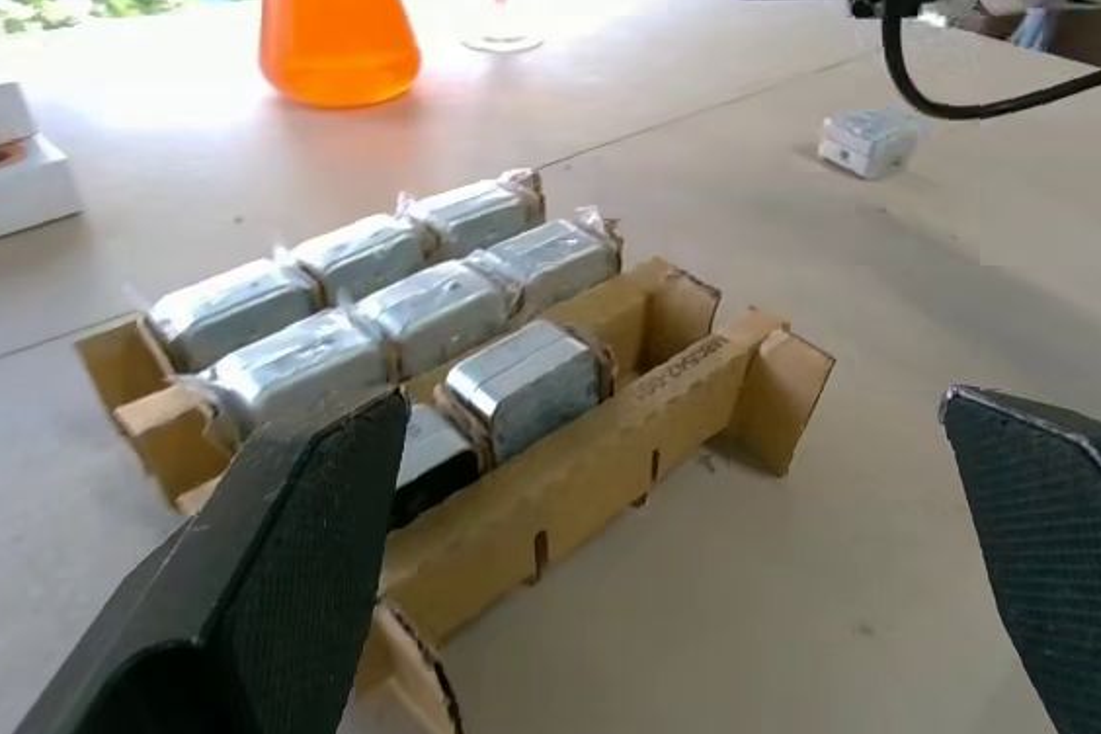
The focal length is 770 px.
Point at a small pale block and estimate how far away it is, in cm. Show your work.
Pixel: (869, 143)
Opposite edges: (821, 124), (910, 154)
Apparent size = sqrt((910 - 821)^2 + (154 - 124)^2) = 94 px
Real size ≈ 5.3 cm
Distance = focal length * real size / apparent size = 770 * 5.3 / 94 = 43.4 cm
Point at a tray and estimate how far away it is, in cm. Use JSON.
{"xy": [654, 407], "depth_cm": 22.4}
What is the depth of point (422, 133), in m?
0.435
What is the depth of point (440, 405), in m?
0.206
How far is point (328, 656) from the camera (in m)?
0.075
